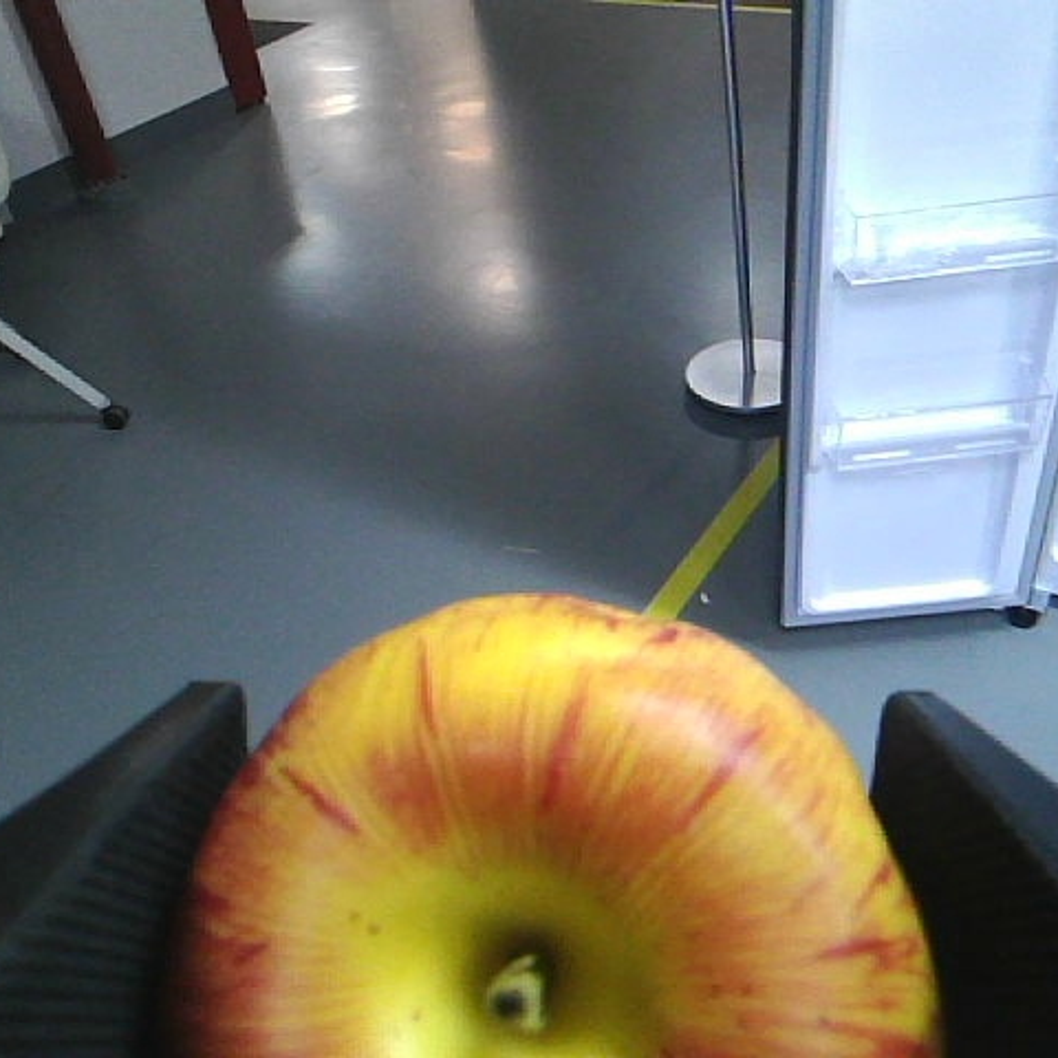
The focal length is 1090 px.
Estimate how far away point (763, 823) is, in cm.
8.7
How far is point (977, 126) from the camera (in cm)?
119.3
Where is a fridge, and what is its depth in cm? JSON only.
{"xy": [1028, 386], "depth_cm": 139.6}
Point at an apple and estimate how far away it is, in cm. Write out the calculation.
Location: (543, 825)
Edge pixels: (212, 826), (878, 826)
Size in pixels = 878 - 212 = 666 px
Physical size ≈ 5.6 cm
Distance from the camera = focal length * physical size / size in pixels = 1090 * 5.6 / 666 = 9.2 cm
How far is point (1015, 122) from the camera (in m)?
1.193
